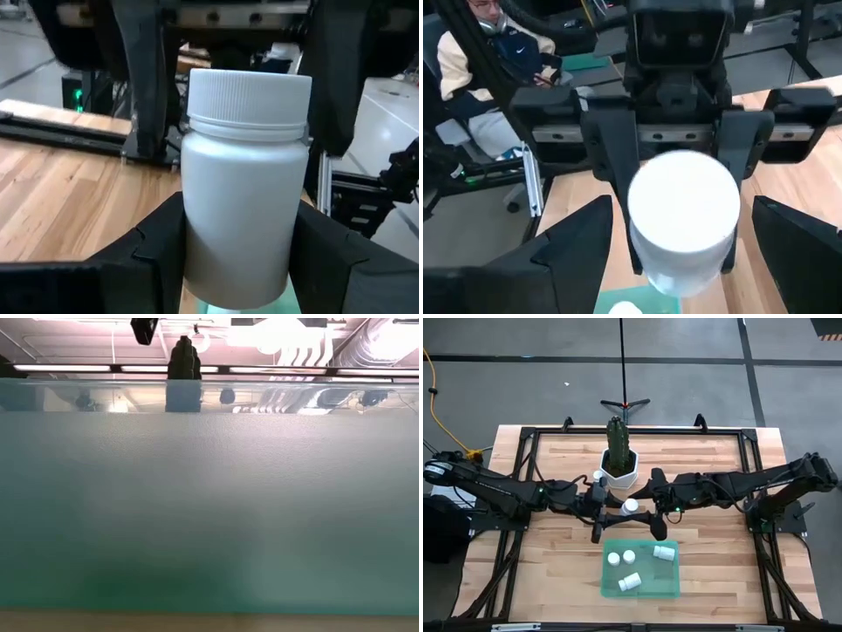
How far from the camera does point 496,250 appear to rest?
5.572 feet

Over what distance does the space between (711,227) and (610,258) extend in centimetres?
40.8

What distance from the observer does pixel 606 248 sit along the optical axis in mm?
98

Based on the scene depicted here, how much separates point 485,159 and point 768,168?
1.333 meters

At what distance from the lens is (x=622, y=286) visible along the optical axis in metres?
0.417

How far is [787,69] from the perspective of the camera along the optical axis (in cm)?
227.2

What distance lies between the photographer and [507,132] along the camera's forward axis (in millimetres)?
1366

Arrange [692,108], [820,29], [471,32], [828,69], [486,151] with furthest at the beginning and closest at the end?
[820,29] → [828,69] → [486,151] → [471,32] → [692,108]

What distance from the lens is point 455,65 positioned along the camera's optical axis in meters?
1.409

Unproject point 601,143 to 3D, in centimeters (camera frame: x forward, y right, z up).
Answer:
(15.7, -1.6, 0.7)

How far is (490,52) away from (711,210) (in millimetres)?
510

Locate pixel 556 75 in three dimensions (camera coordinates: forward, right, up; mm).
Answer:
(1659, -426, 462)

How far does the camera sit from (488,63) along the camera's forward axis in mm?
488

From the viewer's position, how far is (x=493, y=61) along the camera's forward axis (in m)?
0.490

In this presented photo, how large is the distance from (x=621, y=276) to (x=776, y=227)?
387 mm

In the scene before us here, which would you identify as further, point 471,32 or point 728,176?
point 471,32

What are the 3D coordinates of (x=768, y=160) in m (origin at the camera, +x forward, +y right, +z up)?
(0.186, 0.094, -0.002)

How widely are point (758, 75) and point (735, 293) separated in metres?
2.316

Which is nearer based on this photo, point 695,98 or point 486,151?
point 695,98

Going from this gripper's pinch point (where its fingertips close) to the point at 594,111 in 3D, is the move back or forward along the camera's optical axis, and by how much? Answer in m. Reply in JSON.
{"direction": "forward", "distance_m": 0.042}

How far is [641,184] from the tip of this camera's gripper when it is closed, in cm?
2.6

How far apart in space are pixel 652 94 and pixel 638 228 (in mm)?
101

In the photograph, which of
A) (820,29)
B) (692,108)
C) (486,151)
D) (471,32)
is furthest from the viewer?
(820,29)

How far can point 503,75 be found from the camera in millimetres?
504

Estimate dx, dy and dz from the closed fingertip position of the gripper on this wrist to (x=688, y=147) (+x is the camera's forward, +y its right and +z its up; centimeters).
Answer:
(7.2, 1.5, 2.5)

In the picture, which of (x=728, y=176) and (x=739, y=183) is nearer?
(x=728, y=176)

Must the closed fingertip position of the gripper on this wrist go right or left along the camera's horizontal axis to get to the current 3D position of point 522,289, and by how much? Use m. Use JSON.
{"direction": "left", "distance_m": 0.040}
